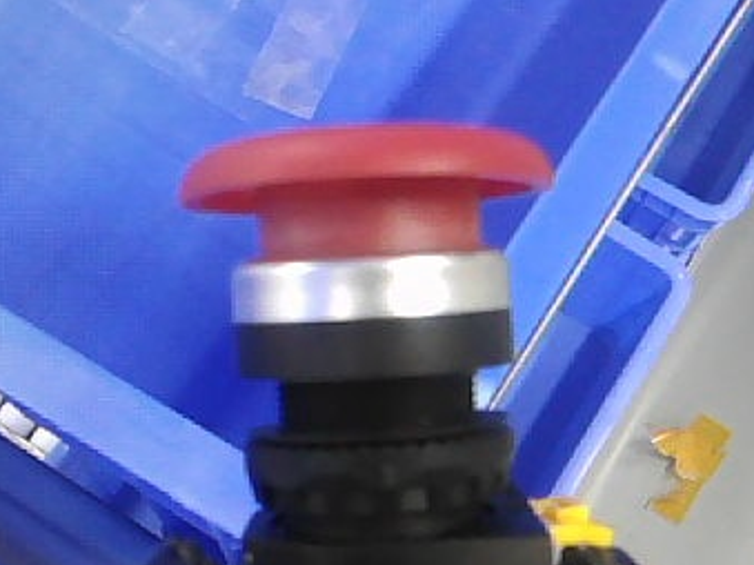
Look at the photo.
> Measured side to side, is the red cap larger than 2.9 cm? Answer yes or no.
no
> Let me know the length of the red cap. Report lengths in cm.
approximately 3.9 cm
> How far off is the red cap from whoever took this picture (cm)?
approximately 11.0 cm
